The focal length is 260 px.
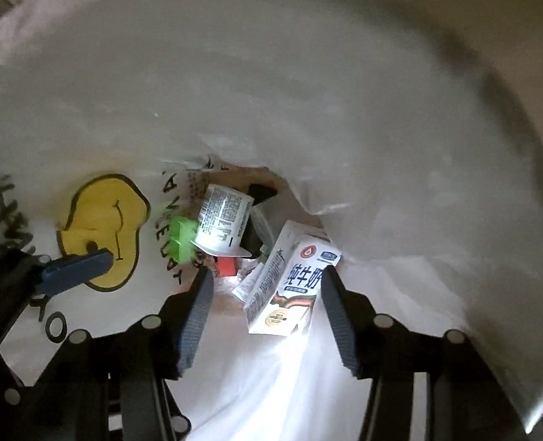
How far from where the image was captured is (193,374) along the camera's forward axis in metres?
0.210

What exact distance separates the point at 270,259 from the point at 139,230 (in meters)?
0.126

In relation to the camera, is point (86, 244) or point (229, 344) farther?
point (229, 344)

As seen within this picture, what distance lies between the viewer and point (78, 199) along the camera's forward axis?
0.440 ft

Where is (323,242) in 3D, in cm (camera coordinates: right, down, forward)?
(4.5, 1.9, 21.9)

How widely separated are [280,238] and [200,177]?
101 millimetres

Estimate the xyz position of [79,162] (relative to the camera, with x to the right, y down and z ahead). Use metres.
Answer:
(-0.104, -0.030, 0.108)

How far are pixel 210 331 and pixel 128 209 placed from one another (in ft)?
0.558

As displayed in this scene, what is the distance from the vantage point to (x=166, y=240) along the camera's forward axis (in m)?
0.249

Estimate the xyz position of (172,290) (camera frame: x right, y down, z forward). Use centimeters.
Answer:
(-10.4, 7.4, 25.1)

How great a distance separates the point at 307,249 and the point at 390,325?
0.470ft

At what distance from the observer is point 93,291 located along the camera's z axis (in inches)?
6.55

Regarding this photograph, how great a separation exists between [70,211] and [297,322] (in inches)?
9.22

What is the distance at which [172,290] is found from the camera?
0.251 meters

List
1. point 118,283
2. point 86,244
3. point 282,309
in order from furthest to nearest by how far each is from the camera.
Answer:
point 282,309, point 118,283, point 86,244

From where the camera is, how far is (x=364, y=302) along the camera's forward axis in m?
0.092

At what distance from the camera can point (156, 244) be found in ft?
0.777

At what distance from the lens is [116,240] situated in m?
0.187

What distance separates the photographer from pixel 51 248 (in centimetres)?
12.9

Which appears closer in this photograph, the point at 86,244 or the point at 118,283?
the point at 86,244

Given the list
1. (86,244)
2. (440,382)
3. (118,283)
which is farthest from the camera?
(118,283)

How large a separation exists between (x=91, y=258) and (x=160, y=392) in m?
0.111

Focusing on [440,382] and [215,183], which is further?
[215,183]
